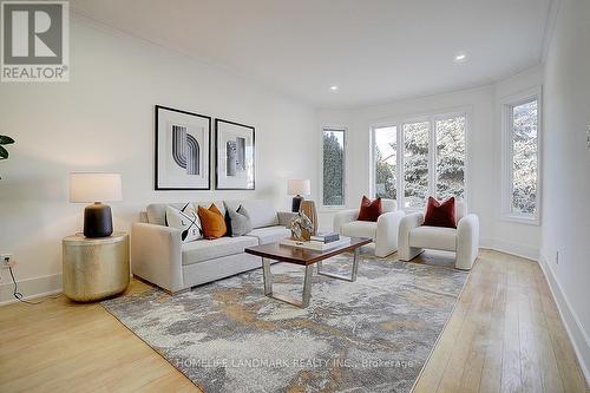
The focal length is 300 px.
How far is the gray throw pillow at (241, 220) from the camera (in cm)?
358.8
